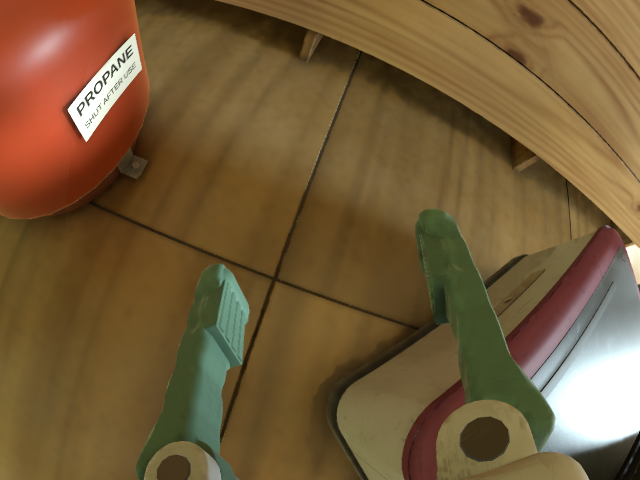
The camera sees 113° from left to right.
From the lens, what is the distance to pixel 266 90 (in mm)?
474

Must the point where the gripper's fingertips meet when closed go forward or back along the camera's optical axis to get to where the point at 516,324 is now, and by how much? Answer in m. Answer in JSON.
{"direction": "forward", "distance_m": 0.082}

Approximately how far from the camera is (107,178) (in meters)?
0.354

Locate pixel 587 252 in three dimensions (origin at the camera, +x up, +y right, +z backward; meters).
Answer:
(-0.013, 0.276, -0.255)

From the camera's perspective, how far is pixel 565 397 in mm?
182

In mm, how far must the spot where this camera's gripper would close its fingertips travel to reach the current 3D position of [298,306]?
270

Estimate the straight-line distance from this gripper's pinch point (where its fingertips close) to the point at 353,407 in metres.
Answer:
0.182

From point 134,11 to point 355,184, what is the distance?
1.207 ft

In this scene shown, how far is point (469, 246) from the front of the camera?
1.620 ft

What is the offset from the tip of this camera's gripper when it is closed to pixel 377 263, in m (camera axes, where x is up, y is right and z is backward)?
(-0.020, 0.076, -0.304)

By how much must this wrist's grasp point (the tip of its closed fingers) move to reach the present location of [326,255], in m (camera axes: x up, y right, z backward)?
(-0.008, 0.006, -0.287)

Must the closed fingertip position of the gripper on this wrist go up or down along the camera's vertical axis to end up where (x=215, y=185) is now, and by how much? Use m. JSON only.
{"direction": "up", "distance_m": 0.084}

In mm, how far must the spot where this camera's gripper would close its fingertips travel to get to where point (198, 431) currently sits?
83

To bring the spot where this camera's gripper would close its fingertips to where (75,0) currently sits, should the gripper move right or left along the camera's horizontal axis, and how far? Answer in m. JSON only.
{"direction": "left", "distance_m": 0.183}

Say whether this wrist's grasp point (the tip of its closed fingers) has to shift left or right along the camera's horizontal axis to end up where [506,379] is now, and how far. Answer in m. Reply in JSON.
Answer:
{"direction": "right", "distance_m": 0.036}

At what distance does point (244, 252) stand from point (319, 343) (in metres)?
0.146

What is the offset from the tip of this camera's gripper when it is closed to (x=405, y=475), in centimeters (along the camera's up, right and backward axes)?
(-13.0, 4.9, -2.0)

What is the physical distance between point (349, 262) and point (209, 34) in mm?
472

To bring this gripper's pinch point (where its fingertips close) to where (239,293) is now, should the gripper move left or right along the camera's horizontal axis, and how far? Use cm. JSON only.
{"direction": "left", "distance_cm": 3.7}

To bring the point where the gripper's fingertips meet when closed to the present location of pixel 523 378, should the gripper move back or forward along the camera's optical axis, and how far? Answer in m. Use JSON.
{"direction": "back", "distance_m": 0.081}
